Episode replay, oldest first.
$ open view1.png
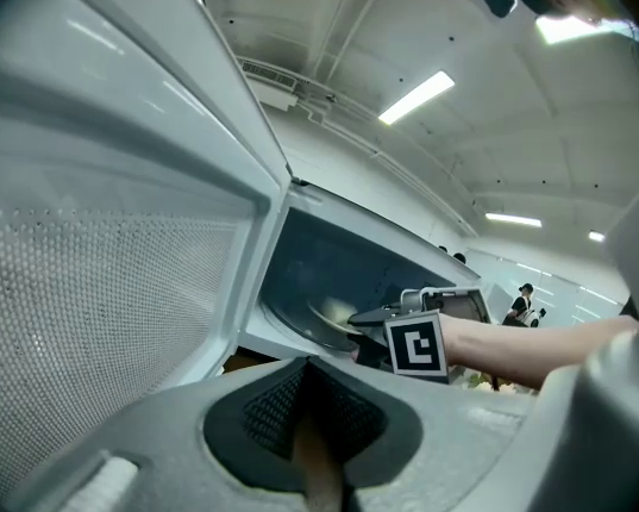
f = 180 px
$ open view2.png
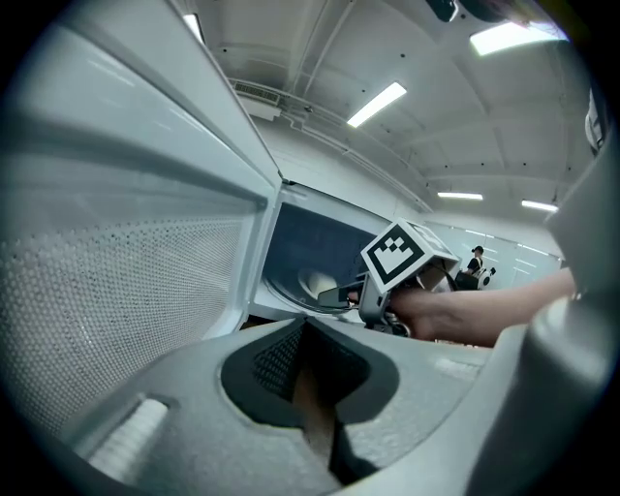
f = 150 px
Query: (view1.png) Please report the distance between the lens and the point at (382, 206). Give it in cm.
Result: 357.1
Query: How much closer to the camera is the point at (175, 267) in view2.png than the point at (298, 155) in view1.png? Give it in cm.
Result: 298.6
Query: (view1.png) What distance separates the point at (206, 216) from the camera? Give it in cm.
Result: 9.0
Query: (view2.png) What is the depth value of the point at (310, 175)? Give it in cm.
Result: 316.1
